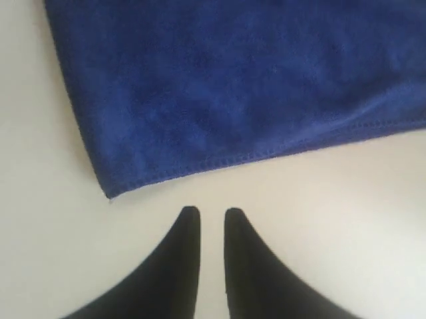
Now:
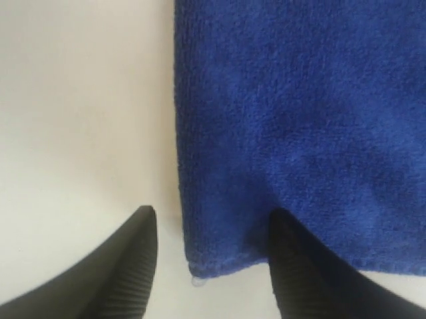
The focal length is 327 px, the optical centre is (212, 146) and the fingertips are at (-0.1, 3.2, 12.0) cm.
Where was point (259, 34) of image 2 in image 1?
[110, 47]
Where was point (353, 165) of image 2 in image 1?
[184, 112]
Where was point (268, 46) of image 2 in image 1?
[117, 54]
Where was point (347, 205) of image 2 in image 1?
[187, 134]
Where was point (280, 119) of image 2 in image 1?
[137, 94]
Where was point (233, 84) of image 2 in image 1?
[102, 77]
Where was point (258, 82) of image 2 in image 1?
[117, 75]
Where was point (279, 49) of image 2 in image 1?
[124, 54]
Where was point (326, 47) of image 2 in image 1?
[150, 49]
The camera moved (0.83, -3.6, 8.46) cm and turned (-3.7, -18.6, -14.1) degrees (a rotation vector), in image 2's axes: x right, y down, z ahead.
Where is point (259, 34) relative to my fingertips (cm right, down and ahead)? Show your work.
Match in image 1: (110, 47)
Lens distortion: small, but the parallax is too slight for a reliable depth
Depth by eye ≈ 10.5 cm
Right of the camera = (x − centre x) × depth / focal length = (259 − 212) × 10.5 / 327 = 1.5 cm
Down from the camera = (y − centre y) × depth / focal length = (34 − 146) × 10.5 / 327 = -3.6 cm
From the fingertips = (right, down, depth) − fingertips = (1.5, -3.6, 10.5) − (-0.1, 3.2, 12.0) = (1.6, -6.8, -1.5) cm
Between the fingers? no
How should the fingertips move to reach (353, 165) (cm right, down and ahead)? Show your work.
Match in image 1: (184, 112)
Lens distortion: small
Corrected for the turn = (184, 112) rotated by (3.7, 18.6, 14.1) degrees = (303, 97)
Shift in y = 97 − 165 = -68 px
Pixels from centre = 97 − 146 = -49 px
Depth = (focal length × move down − pixels from centre × move ahead) / shift = (327 × (-3.6) − (-49) × 8.46) / (-68) = (-1177.2 − (-414.54)) / (-68) = -762.66 / (-68) = 11.2 cm
Right of the camera = (x − centre x) × depth / focal length = (353 − 212) × 11.2 / 327 = 4.8 cm
Down from the camera = (y − centre y) × depth / focal length = (165 − 146) × 11.2 / 327 = 0.7 cm
From the fingertips = (right, down, depth) − fingertips = (4.8, 0.7, 11.2) − (-0.1, 3.2, 12.0) = (4.9, -2.5, -0.8) cm
Between the fingers? no
